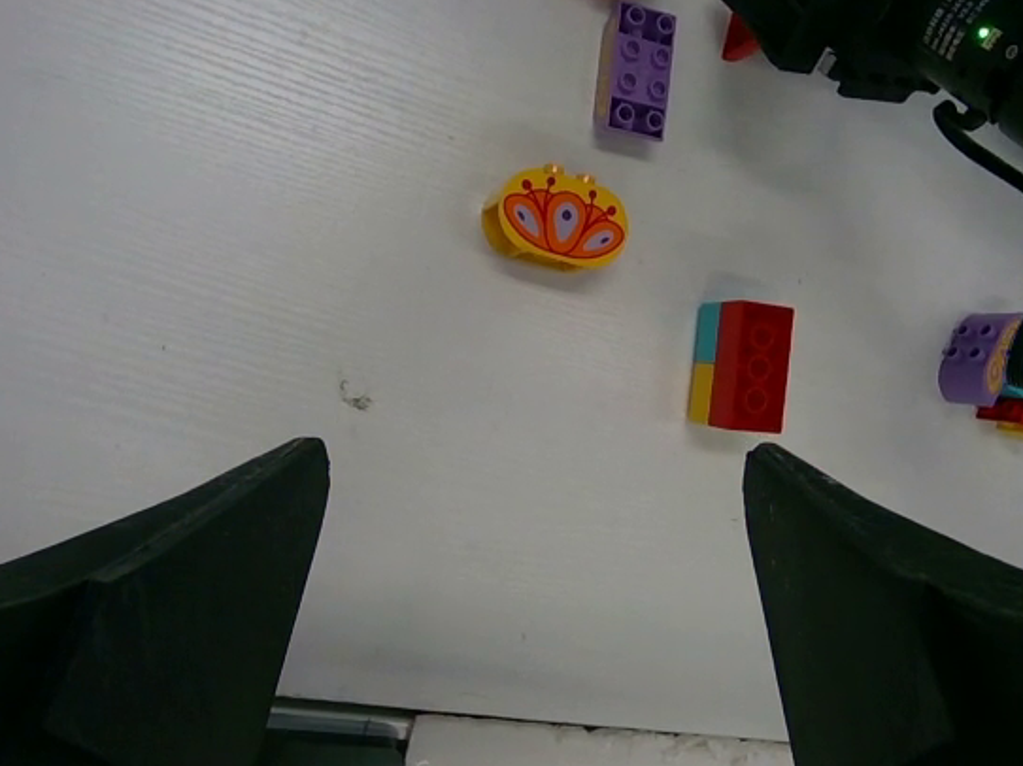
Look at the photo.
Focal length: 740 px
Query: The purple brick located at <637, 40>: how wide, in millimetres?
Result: 33
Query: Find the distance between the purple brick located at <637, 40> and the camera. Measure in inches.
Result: 14
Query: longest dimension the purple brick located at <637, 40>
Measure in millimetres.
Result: 61
